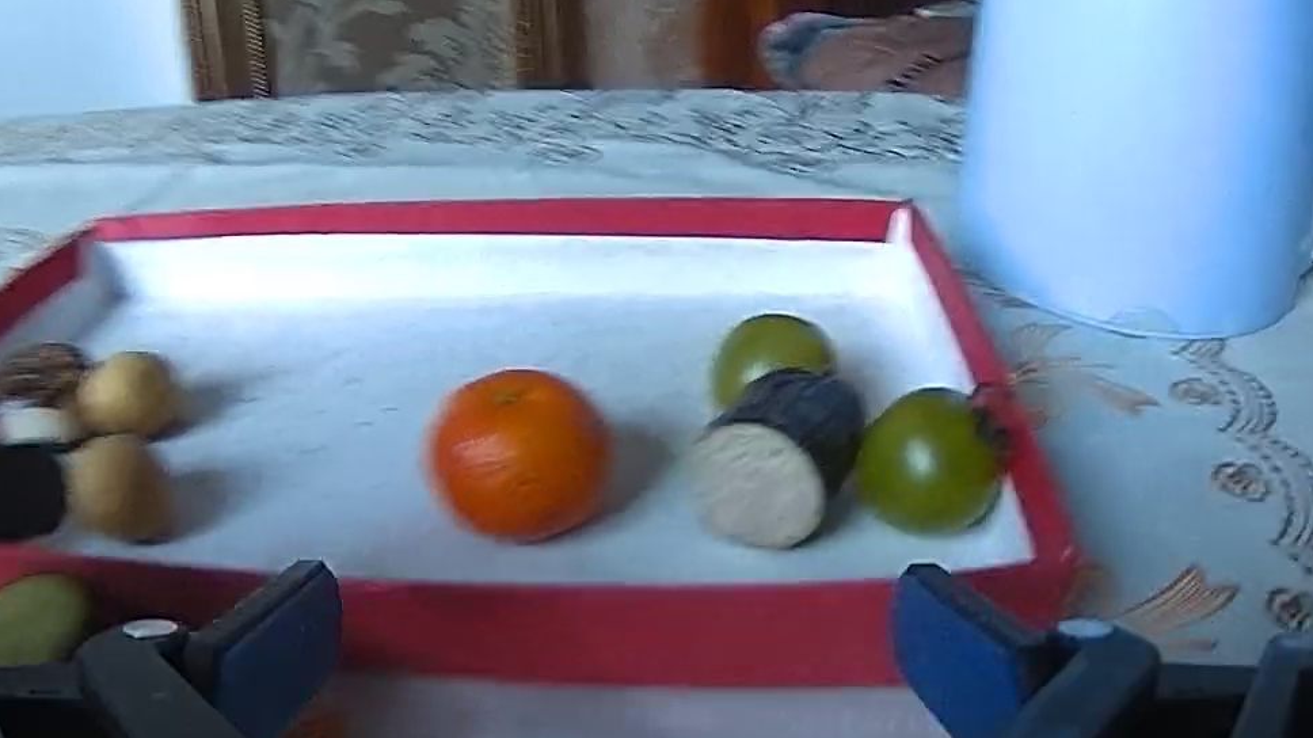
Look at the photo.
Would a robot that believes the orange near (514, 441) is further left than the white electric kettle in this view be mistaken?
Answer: no
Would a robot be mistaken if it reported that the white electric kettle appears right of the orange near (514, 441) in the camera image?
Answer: no
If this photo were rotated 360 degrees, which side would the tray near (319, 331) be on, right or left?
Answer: left
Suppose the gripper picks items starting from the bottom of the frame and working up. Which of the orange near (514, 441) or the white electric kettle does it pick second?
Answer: the white electric kettle
